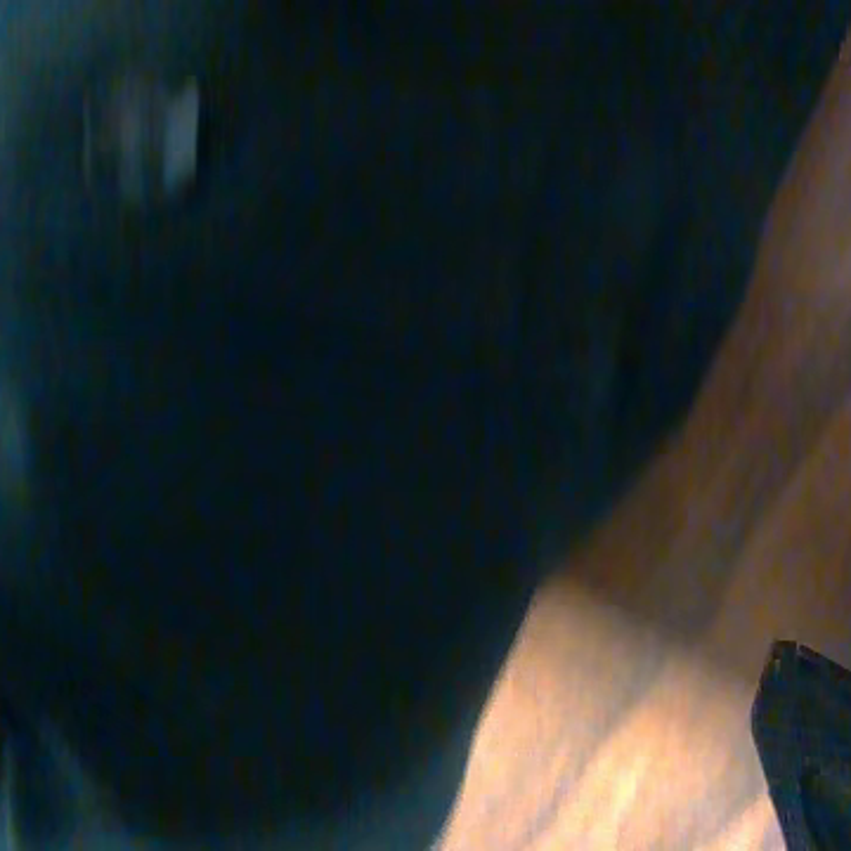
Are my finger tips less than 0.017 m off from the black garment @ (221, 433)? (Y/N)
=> N
